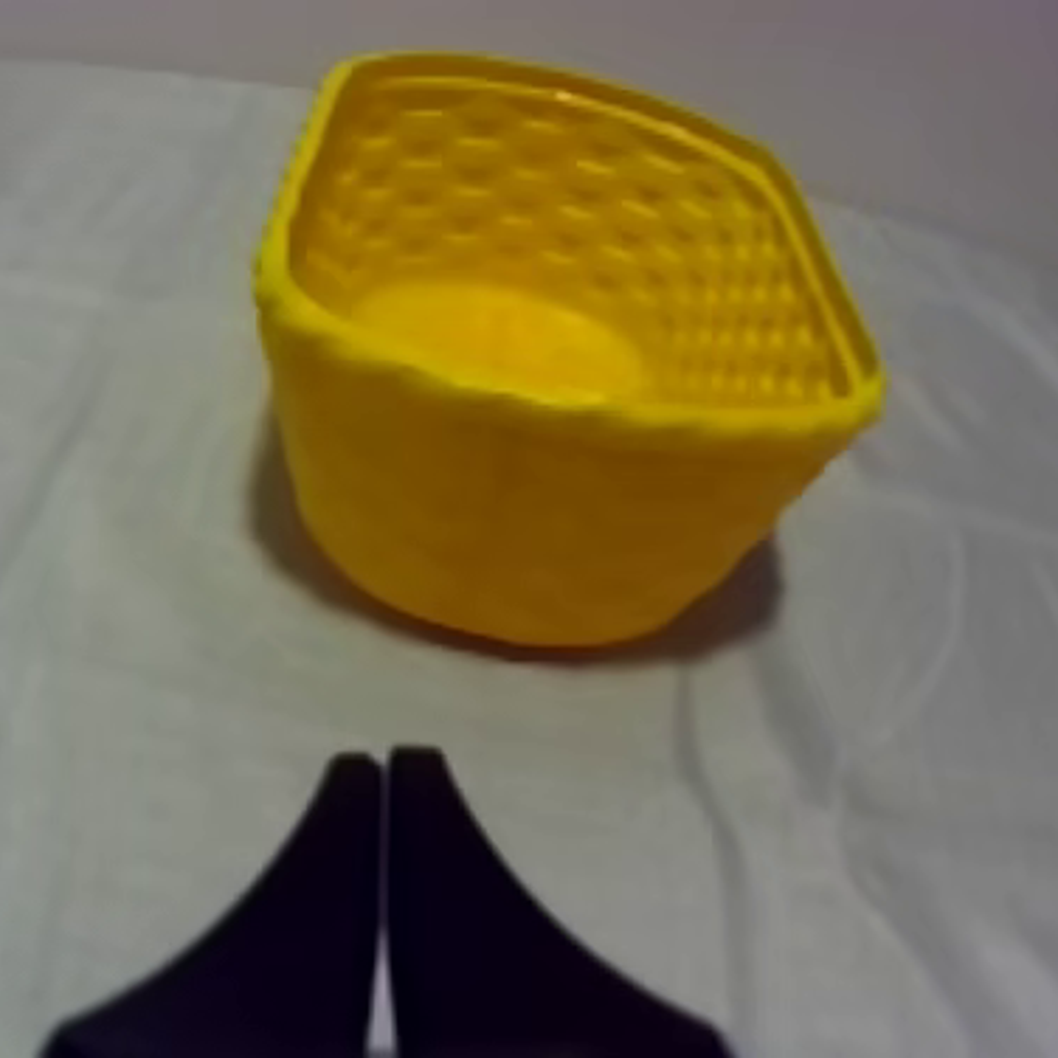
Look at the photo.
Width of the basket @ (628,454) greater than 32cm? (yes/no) no
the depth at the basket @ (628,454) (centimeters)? The camera is 26.9cm from the basket @ (628,454).
